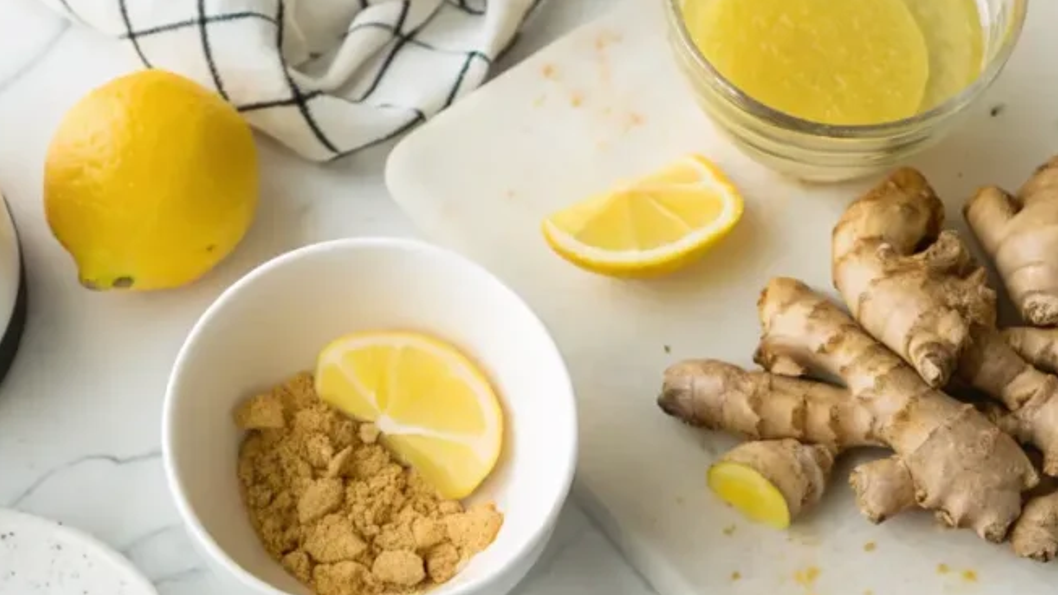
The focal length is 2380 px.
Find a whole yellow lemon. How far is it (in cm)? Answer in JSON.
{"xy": [149, 182], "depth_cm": 79.9}
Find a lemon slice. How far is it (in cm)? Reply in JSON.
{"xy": [648, 221], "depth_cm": 83.0}
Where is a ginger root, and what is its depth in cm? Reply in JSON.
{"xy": [995, 362], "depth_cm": 79.6}
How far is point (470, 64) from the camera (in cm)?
86.9
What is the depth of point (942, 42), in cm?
83.3
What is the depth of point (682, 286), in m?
0.84
